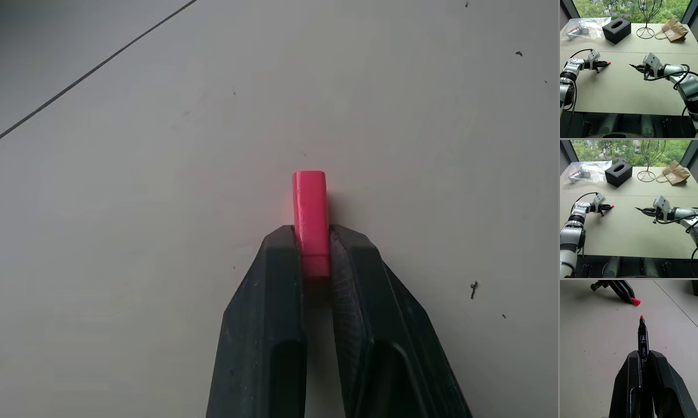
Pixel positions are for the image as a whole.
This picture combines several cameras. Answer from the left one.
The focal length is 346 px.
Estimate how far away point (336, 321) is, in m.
0.085
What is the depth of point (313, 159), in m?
0.115
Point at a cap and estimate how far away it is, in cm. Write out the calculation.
Location: (311, 222)
Opposite edges: (309, 170), (313, 278)
Apparent span = √((313 - 309)² + (278 - 170)²) = 108 px
True span ≈ 3.1 cm
Distance = focal length × true span / apparent span = 346 × 3.1 / 108 = 9.9 cm
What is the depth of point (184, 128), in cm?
12.1
